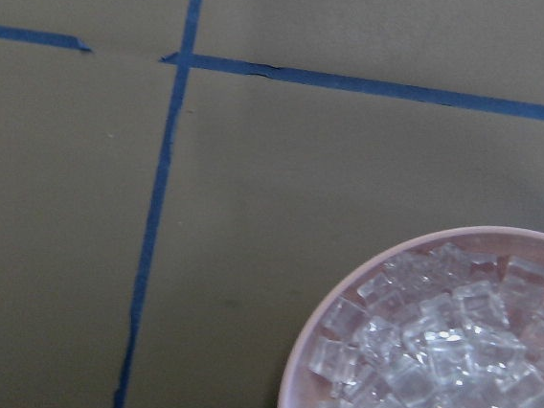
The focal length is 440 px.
In this image, the depth of the spot at (344,260) is roughly 31.8cm.
Looking through the camera, the spot at (11,215) is about 34.5cm away.
The range from the camera to the spot at (338,387) is 28.0cm.
Of the spot at (491,222) and the spot at (466,357), nearest the camera position is the spot at (466,357).
Along the camera's viewing axis, the spot at (236,181) is 32.5cm out.
The depth of the spot at (124,220) is 33.5cm.
The segment joining the spot at (11,215) and the spot at (236,181) has a length of 17.9cm.
